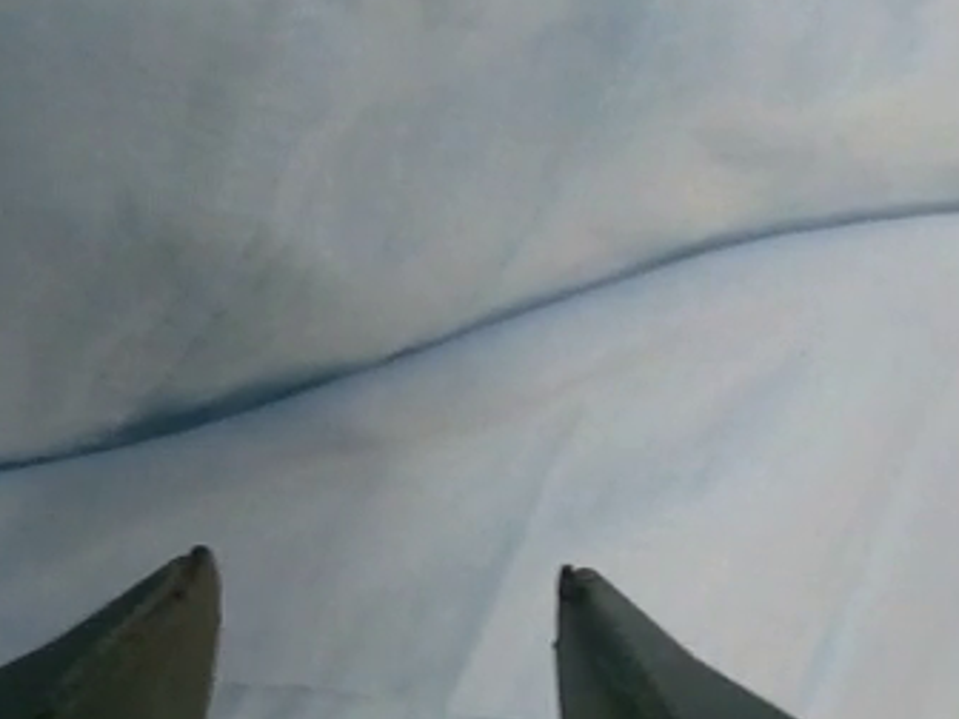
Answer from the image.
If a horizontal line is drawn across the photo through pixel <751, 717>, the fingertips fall above it.
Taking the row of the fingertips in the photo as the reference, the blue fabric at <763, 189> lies above it.
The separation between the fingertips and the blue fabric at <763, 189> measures 136 millimetres.
